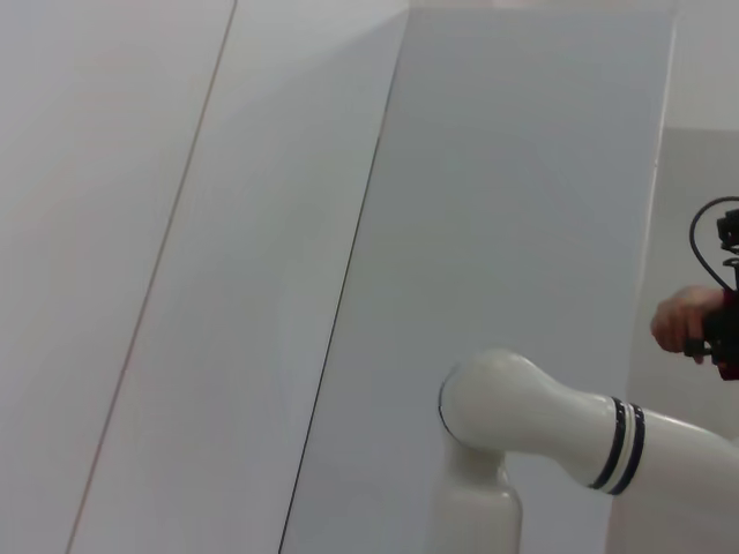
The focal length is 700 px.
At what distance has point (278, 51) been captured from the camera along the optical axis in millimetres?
781

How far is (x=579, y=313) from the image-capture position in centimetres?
91.9

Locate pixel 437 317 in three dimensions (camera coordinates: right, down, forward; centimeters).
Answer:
(10.3, 5.2, 95.9)

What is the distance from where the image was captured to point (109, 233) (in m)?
0.579

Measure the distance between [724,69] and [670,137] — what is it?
25.2cm

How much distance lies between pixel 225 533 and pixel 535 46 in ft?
2.574

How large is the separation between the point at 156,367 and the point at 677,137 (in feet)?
5.829

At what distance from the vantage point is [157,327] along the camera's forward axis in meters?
0.648

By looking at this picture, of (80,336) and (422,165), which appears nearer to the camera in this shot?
(80,336)

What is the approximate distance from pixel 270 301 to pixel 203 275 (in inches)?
5.40

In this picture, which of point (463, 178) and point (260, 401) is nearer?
point (260, 401)

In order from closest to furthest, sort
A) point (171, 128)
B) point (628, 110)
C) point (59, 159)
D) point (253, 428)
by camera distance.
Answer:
point (59, 159) → point (171, 128) → point (253, 428) → point (628, 110)

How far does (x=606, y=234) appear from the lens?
36.94 inches

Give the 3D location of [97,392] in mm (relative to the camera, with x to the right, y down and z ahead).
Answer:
(-219, 94, 588)

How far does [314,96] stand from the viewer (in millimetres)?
867

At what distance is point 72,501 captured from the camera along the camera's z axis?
577 mm

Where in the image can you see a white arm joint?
(508, 403)

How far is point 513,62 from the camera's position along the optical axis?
103.7cm
